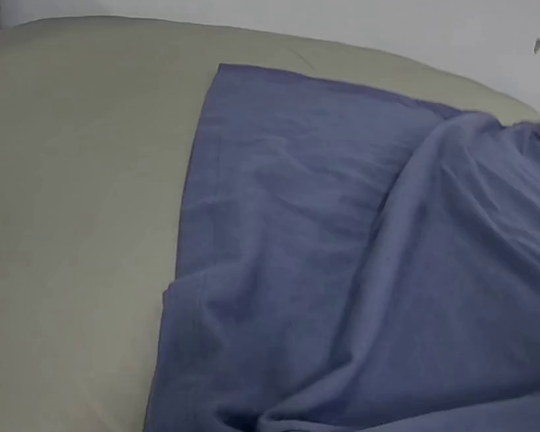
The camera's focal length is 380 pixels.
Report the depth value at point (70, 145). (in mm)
286
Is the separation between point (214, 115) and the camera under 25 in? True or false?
True
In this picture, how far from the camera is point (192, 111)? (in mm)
357
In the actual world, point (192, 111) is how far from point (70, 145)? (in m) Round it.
0.12
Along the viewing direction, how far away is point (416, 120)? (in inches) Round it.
16
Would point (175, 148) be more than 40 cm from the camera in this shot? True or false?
False
